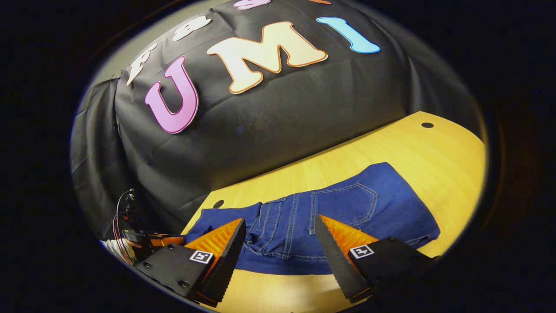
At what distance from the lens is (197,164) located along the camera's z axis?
52.4cm

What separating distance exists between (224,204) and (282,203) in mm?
271

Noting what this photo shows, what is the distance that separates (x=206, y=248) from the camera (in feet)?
0.24

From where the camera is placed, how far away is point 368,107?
0.39 m

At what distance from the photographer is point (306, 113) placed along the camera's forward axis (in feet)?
1.37

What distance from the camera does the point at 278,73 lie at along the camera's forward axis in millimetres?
357

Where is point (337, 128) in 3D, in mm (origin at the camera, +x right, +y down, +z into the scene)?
(202, -121, 438)

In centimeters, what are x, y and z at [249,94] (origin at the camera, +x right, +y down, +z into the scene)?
(-9.3, -23.6, 39.1)

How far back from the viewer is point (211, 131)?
0.45 m

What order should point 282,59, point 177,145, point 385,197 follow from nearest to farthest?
point 385,197
point 282,59
point 177,145

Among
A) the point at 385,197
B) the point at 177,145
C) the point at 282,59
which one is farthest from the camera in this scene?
the point at 177,145

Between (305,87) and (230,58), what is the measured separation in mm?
285

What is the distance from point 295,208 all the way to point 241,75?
462 mm

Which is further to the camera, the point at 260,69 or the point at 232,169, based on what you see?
the point at 232,169

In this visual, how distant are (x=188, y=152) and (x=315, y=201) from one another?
526 millimetres

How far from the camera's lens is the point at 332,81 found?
0.36 meters

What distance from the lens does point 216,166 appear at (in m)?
0.53

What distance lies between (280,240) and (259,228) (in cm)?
7.6

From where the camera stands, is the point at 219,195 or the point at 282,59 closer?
the point at 282,59

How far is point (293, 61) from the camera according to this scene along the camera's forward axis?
336mm

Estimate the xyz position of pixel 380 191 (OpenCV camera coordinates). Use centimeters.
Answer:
(18.6, 6.6, 19.7)

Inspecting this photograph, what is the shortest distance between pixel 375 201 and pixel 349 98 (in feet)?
1.24
